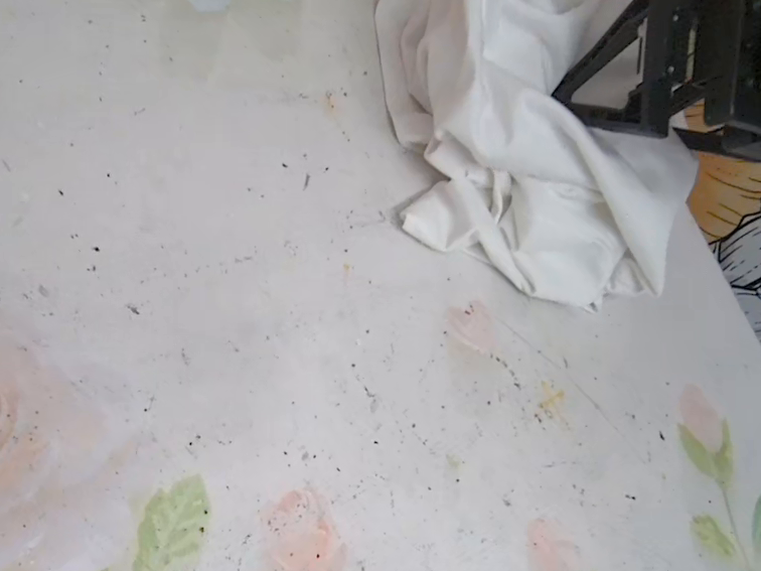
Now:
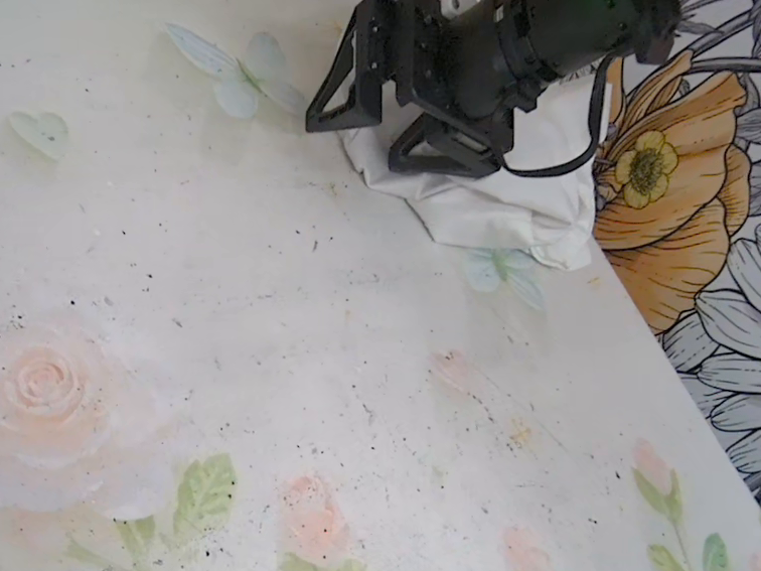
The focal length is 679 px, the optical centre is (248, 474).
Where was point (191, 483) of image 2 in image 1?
[154, 520]
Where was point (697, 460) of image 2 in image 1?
[750, 404]
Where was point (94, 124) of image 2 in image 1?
[17, 41]
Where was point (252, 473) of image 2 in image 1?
[228, 496]
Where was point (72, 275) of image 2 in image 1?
out of view
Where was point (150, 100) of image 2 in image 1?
out of view
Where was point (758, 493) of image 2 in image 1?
out of view
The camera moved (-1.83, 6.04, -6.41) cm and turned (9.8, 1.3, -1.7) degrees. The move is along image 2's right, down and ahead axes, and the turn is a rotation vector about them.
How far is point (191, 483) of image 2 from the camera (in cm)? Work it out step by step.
Same point in image 1: (154, 520)
Lens distortion: small
Without the rotation = (154, 520) rotated by (-9.8, -1.3, 1.7) degrees = (132, 636)
Disparity in y = 636 - 483 = 153 px
Pixels from centre = 636 - 474 = 162 px
Depth = (focal length · move down - pixels from centre · move ahead) / disparity = (679 · 6.04 - 162 · (-6.41)) / 153 = (4101.16 - (-1038.42)) / 153 = 5139.58 / 153 = 33.6 cm
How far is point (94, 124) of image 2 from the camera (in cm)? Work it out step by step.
Same point in image 1: (17, 41)
Lens distortion: small, but non-square pixels can throw off triangulation
Estimated depth ≈ 40.9 cm
